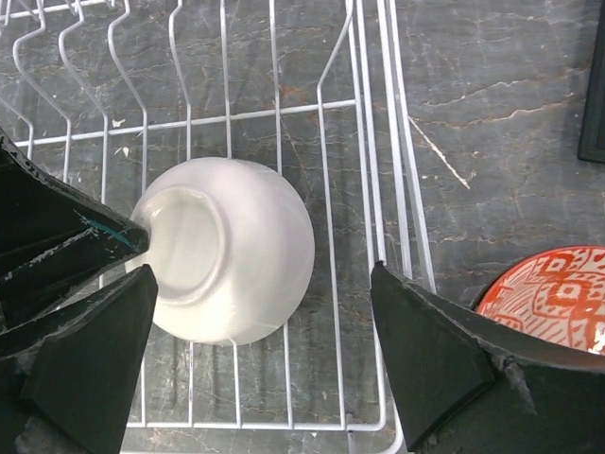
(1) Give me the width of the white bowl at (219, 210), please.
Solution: about 3.3 inches
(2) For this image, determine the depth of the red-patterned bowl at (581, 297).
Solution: about 8.0 inches
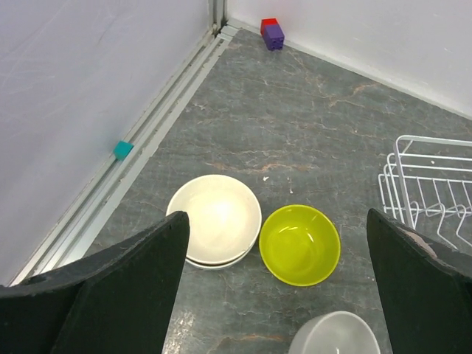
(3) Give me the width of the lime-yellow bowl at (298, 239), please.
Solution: about 4.5 inches
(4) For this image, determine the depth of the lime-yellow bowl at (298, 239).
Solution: about 18.9 inches
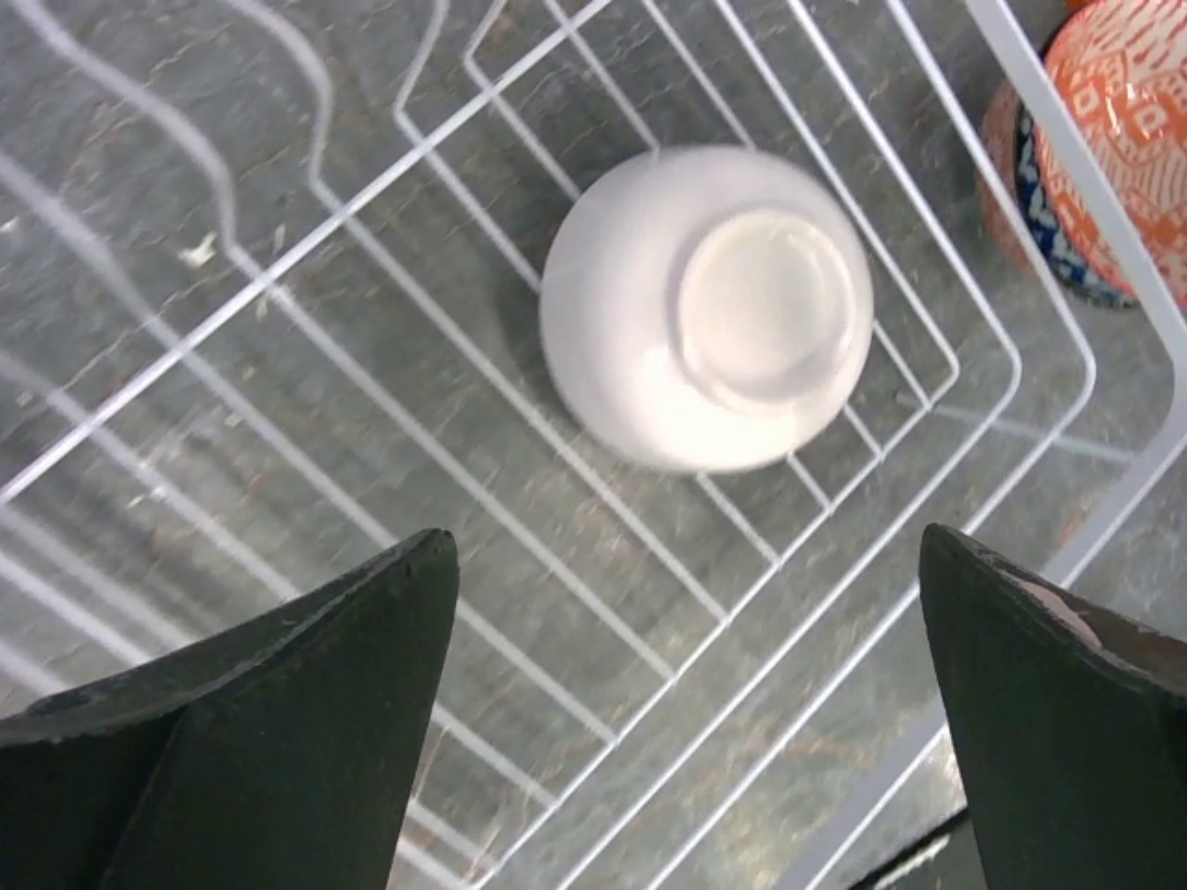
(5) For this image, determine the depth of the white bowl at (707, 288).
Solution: about 8.9 inches
